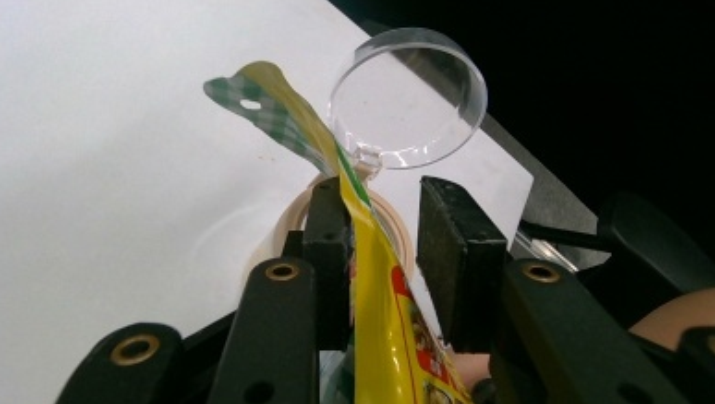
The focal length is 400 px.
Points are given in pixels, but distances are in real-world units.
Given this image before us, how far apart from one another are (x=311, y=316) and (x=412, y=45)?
146 millimetres

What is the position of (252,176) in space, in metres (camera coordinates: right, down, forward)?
(-0.084, -0.020, 0.316)

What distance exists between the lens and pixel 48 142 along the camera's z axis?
25.8 centimetres

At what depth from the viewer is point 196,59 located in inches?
13.27

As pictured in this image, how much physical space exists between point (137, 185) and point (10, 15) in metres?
0.157

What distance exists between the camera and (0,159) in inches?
9.48

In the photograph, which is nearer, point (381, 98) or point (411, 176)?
point (381, 98)

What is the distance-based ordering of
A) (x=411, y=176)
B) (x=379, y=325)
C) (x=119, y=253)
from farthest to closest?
(x=411, y=176) → (x=119, y=253) → (x=379, y=325)

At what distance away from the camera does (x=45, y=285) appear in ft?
0.739

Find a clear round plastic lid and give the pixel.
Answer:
[411, 98]

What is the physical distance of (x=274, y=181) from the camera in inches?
12.71

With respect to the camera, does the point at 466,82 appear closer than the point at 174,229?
Yes

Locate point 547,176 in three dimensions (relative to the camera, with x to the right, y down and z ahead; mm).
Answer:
(714, -97, 1525)

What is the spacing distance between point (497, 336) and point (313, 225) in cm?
4.4

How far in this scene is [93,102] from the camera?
28.2 cm

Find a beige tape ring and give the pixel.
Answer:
(296, 213)

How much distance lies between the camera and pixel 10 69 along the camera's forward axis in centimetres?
26.6

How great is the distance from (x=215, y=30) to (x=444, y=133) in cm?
25.3

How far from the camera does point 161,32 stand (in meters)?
0.333
